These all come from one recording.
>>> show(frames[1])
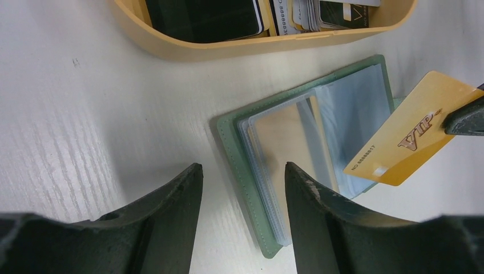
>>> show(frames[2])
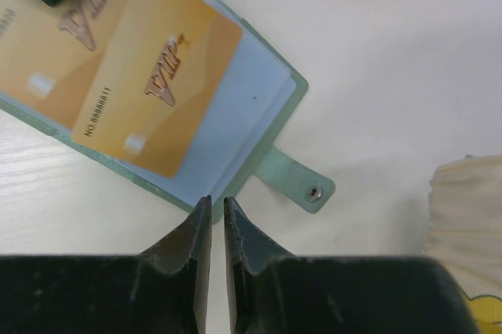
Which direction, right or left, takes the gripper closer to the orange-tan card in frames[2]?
left

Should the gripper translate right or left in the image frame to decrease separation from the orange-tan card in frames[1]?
right

